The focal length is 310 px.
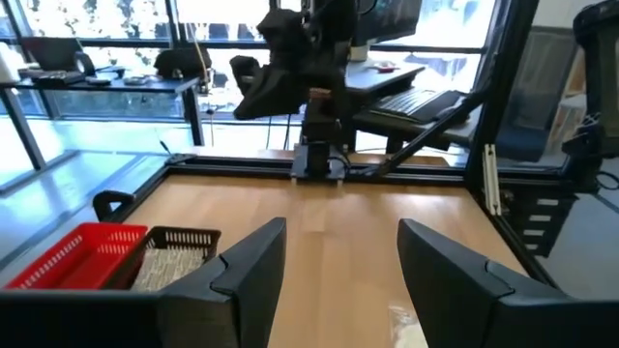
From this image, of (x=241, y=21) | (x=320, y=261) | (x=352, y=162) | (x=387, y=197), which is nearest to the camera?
(x=320, y=261)

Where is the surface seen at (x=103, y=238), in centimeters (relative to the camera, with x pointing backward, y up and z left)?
(-49.7, -9.8, 33.5)

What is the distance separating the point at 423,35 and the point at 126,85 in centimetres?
268.9

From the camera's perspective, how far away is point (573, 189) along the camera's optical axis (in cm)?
71.2

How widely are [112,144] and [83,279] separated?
115.42 inches

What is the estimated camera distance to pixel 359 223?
603mm

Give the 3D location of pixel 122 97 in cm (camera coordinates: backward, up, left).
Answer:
(-318.2, 82.1, 194.9)

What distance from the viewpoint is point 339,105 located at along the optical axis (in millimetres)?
370

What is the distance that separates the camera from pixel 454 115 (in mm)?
669

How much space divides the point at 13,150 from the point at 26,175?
0.622 m

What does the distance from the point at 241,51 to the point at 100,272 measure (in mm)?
2969

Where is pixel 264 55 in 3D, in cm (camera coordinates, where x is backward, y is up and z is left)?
(-303.0, 118.1, 46.5)

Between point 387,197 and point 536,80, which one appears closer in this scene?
point 387,197

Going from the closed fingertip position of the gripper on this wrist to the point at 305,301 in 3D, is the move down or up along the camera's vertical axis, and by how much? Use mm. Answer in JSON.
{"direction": "down", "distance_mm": 156}

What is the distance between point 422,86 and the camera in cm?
128.4

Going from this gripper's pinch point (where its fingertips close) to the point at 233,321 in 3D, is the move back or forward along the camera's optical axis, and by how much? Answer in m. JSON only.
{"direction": "back", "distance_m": 0.052}

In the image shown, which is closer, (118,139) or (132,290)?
(132,290)

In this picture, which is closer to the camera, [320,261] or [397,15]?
[320,261]

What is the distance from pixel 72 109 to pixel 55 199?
5.303 feet

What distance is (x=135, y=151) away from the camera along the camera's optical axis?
2.798 m

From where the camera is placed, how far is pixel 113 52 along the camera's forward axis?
3.082m

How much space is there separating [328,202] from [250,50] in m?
2.812

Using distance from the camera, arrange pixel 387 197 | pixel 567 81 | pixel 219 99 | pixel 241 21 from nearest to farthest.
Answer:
pixel 387 197, pixel 567 81, pixel 241 21, pixel 219 99

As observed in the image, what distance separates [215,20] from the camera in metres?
2.960

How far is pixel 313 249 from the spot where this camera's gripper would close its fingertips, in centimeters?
43.9

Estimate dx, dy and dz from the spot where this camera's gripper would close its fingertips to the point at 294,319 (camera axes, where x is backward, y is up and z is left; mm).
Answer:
(-304, -170, 34)

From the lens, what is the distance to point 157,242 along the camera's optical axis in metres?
0.492
